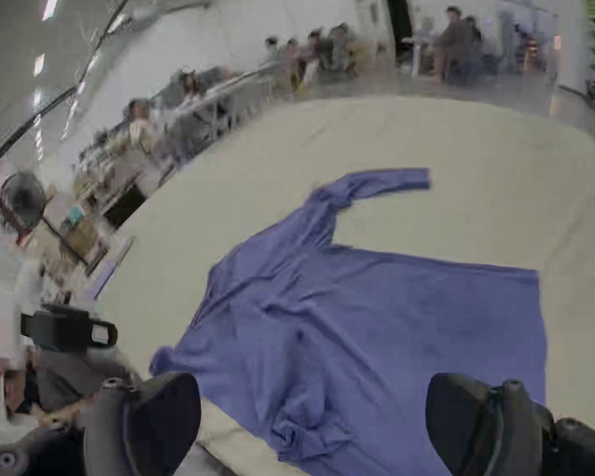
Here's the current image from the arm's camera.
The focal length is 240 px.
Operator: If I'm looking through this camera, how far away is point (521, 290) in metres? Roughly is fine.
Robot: 0.26 m
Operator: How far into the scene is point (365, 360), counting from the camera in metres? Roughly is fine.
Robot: 0.29 m
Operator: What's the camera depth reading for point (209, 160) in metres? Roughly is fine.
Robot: 1.13 m
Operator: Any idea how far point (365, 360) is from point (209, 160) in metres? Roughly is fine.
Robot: 1.14 m
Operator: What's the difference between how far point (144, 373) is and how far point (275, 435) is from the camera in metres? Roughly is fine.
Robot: 0.13 m
